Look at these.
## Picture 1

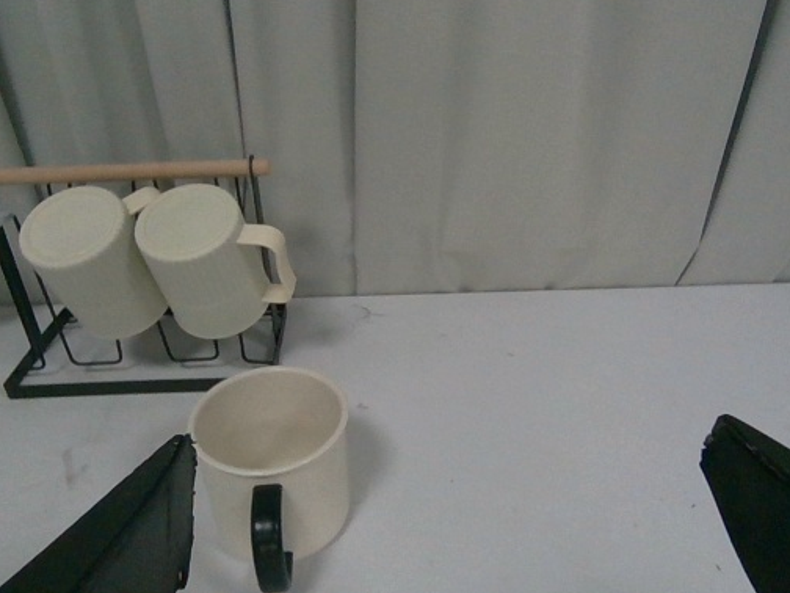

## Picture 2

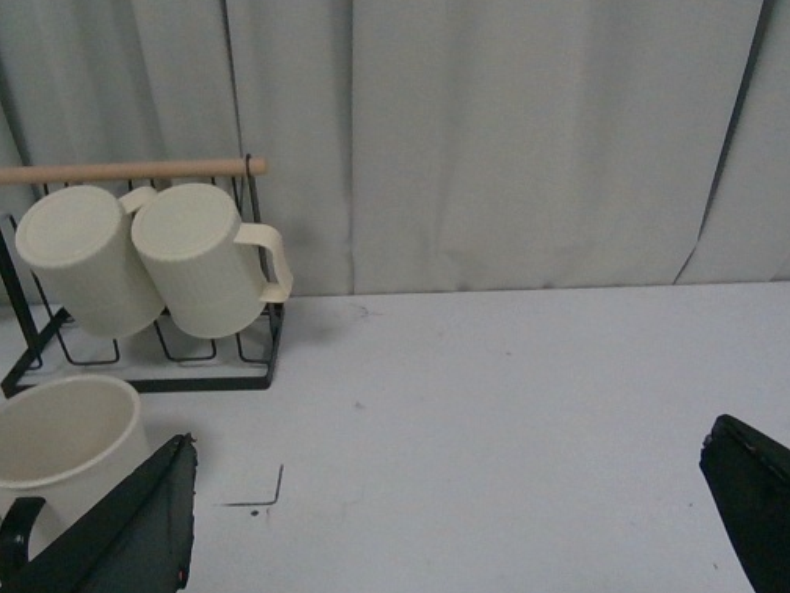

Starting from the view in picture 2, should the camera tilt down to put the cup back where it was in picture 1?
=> No
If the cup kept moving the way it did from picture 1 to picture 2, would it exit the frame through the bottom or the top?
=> The top
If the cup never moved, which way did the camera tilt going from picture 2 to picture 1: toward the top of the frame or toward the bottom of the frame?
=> Toward the top of the frame
